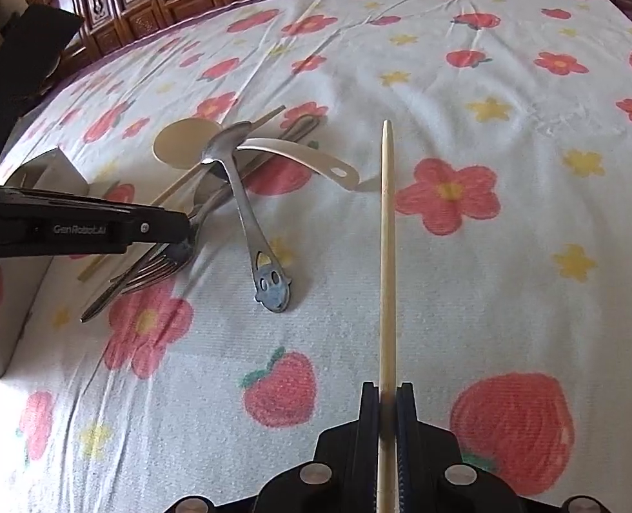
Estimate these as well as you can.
Is it the point at [465, 72] or the point at [93, 361] that's closer to the camera?
[A] the point at [93, 361]
[B] the point at [465, 72]

[A] the point at [93, 361]

Give me the range from the camera to the point at [409, 203].
[A] 202 millimetres
[B] 314 millimetres
[C] 489 millimetres
[D] 130 millimetres

[A] 202 millimetres

The point at [610, 194] is how far from the camera?
[A] 168 millimetres
[B] 86 millimetres

[A] 168 millimetres

Tell me the distance from the viewpoint to the point at [356, 487].
[A] 21 millimetres
[B] 74 millimetres
[C] 40 millimetres
[D] 137 millimetres

[B] 74 millimetres

Please give distance of the point at [465, 72] from the point at [356, 487].
[A] 292 millimetres
[B] 150 millimetres

[A] 292 millimetres

How much is the distance from the point at [93, 361] to the point at [244, 493]?
[A] 60 millimetres
[B] 132 millimetres

[B] 132 millimetres

Using depth, how far is the point at [610, 194] from the point at [409, 203]?
[A] 164 millimetres
[B] 112 millimetres
[C] 76 millimetres

[B] 112 millimetres

